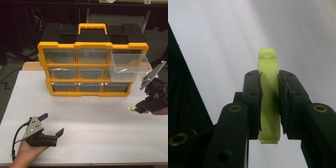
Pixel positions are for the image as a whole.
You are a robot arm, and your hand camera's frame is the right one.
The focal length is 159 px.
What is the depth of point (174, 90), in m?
0.385
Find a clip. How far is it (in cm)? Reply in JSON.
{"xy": [269, 102], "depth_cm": 9.8}
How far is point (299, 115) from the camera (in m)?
0.079
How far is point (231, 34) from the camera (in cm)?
30.9
